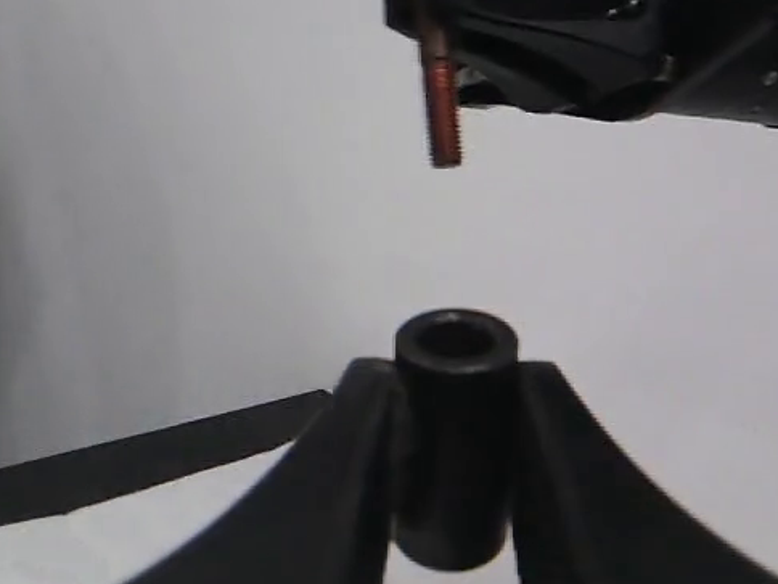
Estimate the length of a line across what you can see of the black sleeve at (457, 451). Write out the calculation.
Actual span ≈ 3.6 cm
Opposite edges: (456, 309), (459, 570)
Span in pixels = √((459 − 456)² + (570 − 309)²) = 261 px
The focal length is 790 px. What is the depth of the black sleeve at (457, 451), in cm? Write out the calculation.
Distance from the camera = focal length × actual span ÷ span in pixels = 790 × 3.6 ÷ 261 = 10.9 cm
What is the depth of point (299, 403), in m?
0.85
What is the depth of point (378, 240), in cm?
88.6
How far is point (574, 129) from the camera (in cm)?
75.9
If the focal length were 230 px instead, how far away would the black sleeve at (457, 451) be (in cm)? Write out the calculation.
Distance from the camera = focal length × actual span ÷ span in pixels = 230 × 3.6 ÷ 261 = 3.2 cm
